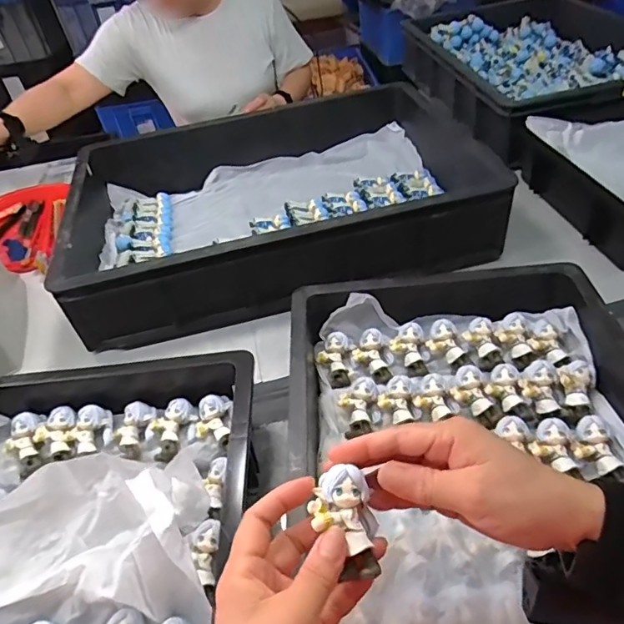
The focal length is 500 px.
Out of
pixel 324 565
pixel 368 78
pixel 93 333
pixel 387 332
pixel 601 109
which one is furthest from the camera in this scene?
pixel 368 78

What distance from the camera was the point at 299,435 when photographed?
41.2 cm

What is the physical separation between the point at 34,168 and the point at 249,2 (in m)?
0.570

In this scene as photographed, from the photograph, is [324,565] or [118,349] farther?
[118,349]

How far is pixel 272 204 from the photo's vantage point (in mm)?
831

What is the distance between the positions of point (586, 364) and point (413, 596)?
0.266 meters

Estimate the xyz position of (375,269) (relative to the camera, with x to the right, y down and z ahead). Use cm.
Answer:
(8.9, -6.0, 69.5)

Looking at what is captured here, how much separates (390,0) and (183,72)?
3.472ft

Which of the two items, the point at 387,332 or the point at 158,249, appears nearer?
the point at 387,332

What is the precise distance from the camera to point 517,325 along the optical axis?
52.5 cm

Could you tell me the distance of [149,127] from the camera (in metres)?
2.136

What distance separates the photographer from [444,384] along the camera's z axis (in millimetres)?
488

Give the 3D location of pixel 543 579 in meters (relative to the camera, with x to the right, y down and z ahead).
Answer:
(0.144, 0.166, 0.308)

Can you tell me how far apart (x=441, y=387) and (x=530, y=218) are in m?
0.401

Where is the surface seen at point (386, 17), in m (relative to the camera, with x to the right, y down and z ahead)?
(0.277, -1.092, 1.843)

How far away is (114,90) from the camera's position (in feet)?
3.610

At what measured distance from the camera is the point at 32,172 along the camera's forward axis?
1.024 meters

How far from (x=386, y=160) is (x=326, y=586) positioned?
76.2cm

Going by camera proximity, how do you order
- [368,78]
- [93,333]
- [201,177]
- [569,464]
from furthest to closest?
[368,78] > [201,177] > [93,333] > [569,464]

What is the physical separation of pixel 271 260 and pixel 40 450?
1.124 feet

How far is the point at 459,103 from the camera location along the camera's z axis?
0.918 meters

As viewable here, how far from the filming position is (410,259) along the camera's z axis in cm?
70.0

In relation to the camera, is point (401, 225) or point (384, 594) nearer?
point (384, 594)
